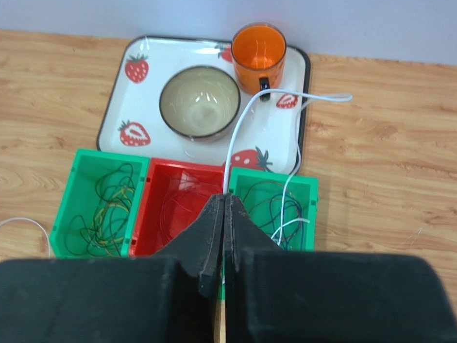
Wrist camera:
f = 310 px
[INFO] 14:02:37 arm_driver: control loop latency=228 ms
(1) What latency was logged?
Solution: The logged control loop latency was 228 ms.
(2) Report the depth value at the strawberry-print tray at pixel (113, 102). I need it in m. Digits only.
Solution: 0.577
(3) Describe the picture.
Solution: A dark gripper is over a wooden table with a white cable, green and red bins, and a strawberry-patterned tray holding a bowl and an orange cup.
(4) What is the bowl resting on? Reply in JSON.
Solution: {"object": "bowl", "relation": "on", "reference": "tray"}
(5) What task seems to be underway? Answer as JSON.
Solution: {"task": "sorting or moving cables between bins"}
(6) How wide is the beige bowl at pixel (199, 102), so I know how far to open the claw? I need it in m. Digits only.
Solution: 0.127
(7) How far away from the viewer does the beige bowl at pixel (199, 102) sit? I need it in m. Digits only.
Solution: 0.550
